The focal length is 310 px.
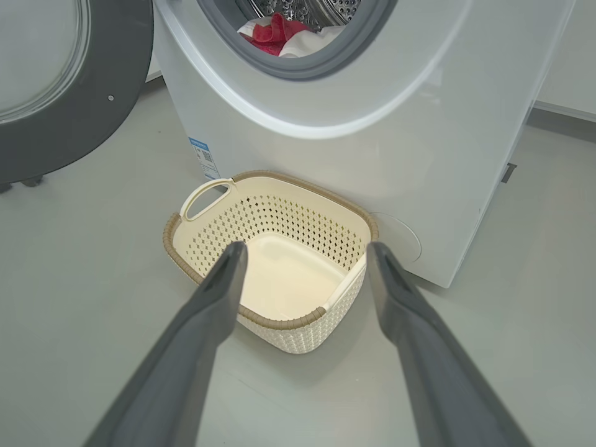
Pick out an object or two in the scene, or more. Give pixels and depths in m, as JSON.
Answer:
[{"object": "door", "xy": [21, 140], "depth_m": 0.401}, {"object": "basket", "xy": [276, 178], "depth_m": 0.521}, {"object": "washing machine", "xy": [333, 149], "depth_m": 0.437}]

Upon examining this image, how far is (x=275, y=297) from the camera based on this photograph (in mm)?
497

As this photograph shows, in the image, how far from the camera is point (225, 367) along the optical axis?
432mm

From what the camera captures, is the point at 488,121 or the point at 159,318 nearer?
the point at 488,121

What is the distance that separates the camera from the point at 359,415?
372 millimetres

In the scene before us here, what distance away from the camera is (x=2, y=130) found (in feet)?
1.26

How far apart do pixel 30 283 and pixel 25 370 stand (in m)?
0.21

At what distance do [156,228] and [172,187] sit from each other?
15.5 cm

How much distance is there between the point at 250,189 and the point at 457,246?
13.44 inches

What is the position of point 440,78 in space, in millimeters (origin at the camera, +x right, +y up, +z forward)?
(141, 143, 312)

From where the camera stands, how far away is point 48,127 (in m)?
0.42

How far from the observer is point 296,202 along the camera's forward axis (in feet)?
1.71

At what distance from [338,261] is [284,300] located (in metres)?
0.11

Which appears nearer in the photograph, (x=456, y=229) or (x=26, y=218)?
(x=456, y=229)

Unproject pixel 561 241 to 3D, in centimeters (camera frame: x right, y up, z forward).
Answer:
(48.6, -3.2, 55.3)

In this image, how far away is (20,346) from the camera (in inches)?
18.72

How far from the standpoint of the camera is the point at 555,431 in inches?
13.28
